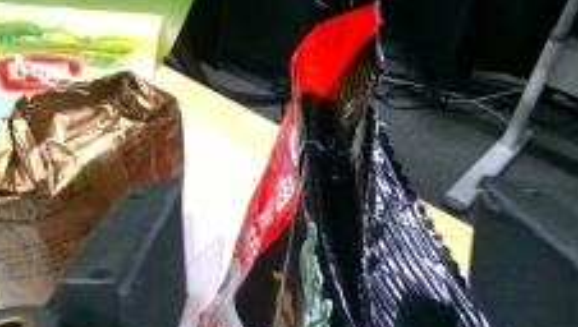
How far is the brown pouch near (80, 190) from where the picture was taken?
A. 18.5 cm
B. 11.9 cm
A. 18.5 cm
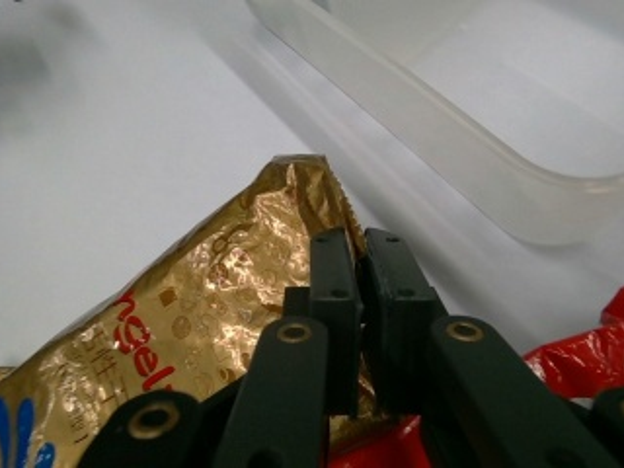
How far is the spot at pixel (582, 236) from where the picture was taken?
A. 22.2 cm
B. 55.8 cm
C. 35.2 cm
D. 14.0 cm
D. 14.0 cm
